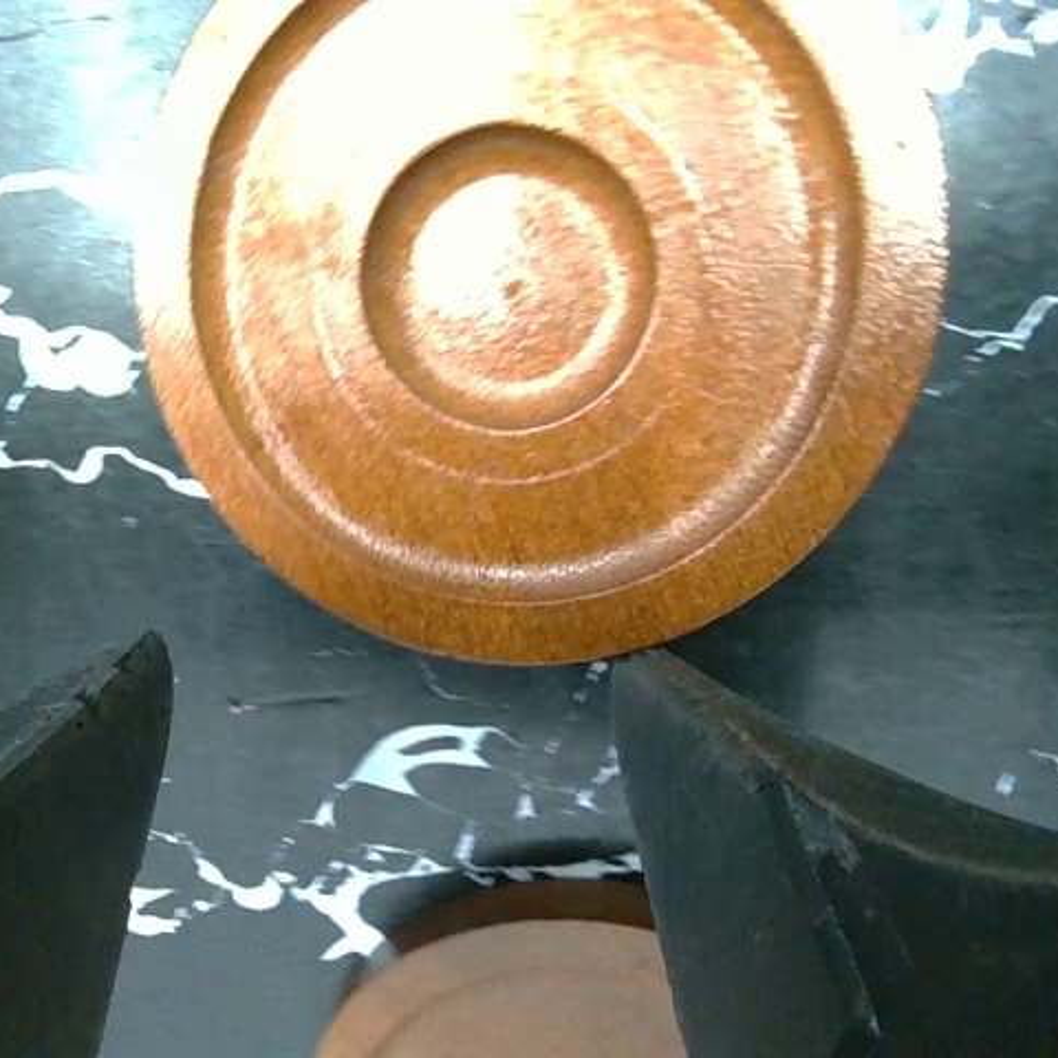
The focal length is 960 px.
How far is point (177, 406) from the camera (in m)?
0.142
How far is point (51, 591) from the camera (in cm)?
17.3
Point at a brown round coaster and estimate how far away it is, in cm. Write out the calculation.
Pixel: (541, 241)
Endpoints: (144, 331), (933, 331)
Span in the image = 933 - 144 = 789 px
Actual span ~ 10.7 cm
Depth = focal length * actual span / span in the image = 960 * 10.7 / 789 = 13.0 cm
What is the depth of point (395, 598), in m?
0.142
